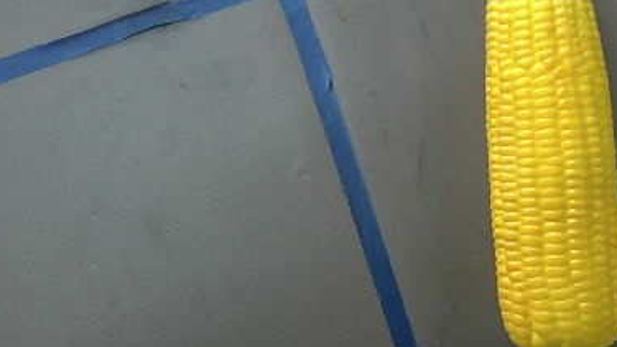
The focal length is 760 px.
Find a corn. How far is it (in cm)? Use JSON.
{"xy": [550, 120], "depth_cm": 28.2}
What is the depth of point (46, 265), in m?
0.349
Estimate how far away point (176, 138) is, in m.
0.337
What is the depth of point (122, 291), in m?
0.348
